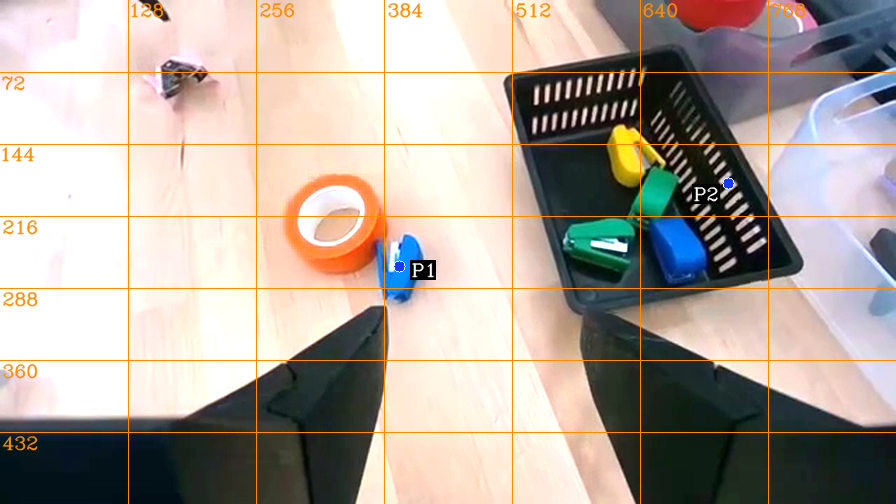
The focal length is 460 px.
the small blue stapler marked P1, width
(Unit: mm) Approx. 27 millimetres.
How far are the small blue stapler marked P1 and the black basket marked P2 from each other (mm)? Approx. 189 millimetres.
